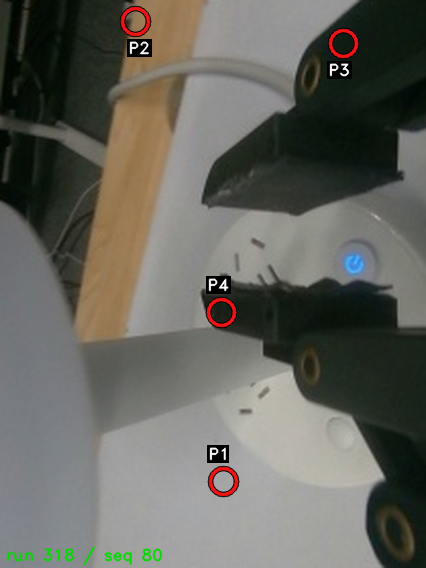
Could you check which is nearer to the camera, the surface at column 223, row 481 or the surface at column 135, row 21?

The surface at column 223, row 481 is closest.

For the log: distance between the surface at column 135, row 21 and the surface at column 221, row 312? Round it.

Close to 30 centimeters.

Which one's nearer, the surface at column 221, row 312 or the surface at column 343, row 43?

The surface at column 343, row 43 is the nearer one.

